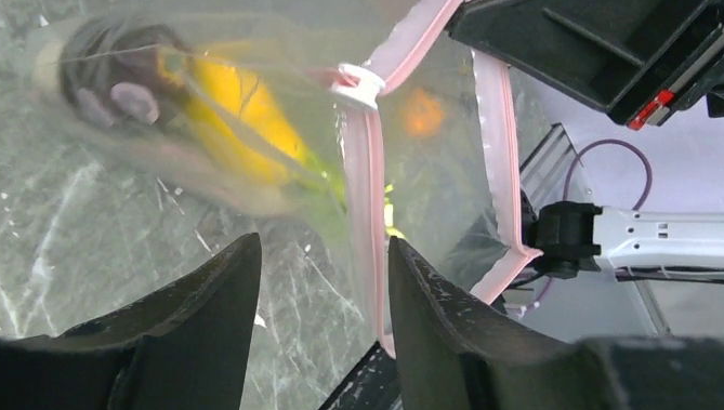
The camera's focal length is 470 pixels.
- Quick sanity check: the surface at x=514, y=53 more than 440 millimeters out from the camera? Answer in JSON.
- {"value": false}
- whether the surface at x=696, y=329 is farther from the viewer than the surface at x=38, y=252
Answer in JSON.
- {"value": true}
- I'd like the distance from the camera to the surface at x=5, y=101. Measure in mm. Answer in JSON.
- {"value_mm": 338}
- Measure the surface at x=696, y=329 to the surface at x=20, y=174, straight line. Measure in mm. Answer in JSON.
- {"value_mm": 1244}
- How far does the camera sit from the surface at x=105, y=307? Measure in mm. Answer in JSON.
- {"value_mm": 365}
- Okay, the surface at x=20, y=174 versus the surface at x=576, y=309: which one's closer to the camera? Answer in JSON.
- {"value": "surface at x=20, y=174"}
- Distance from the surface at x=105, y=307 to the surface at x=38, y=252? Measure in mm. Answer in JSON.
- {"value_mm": 65}
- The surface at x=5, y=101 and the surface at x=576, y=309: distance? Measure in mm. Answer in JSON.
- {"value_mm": 798}
